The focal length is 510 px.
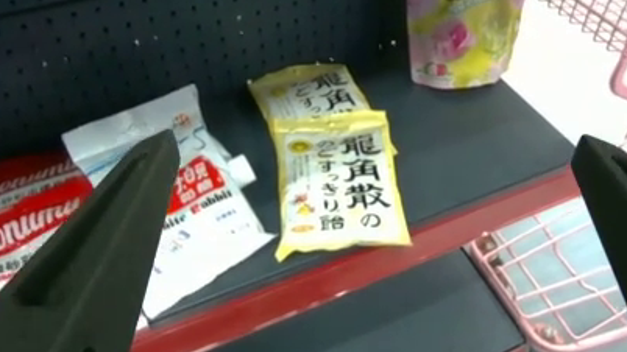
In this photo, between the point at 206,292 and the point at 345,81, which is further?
the point at 345,81

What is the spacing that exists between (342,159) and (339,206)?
0.211 feet

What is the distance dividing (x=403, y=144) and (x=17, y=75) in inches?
16.79

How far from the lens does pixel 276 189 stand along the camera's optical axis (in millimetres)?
551

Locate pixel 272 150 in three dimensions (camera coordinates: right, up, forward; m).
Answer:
(-0.047, 0.029, 0.595)

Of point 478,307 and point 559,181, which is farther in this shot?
point 478,307

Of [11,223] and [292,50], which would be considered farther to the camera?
[292,50]

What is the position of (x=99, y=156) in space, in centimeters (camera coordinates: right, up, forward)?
(-21.6, 1.9, 52.9)

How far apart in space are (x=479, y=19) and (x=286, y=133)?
280 millimetres

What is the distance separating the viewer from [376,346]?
83.4 cm

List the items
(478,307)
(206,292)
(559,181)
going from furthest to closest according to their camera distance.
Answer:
(478,307)
(559,181)
(206,292)

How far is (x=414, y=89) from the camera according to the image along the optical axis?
66.8cm

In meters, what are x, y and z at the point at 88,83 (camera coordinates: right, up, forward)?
(-0.254, 0.105, 0.592)

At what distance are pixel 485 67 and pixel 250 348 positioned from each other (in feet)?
1.850

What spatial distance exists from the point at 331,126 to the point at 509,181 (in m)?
0.210

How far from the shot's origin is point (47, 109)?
593 millimetres

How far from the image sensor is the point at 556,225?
3.685 feet

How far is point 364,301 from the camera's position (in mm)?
885

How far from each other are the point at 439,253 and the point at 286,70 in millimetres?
311

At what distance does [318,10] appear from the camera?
2.099 feet

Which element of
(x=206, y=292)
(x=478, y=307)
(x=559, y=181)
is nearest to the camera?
(x=206, y=292)

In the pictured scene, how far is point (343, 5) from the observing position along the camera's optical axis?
2.130 ft

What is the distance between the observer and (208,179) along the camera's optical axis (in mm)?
516
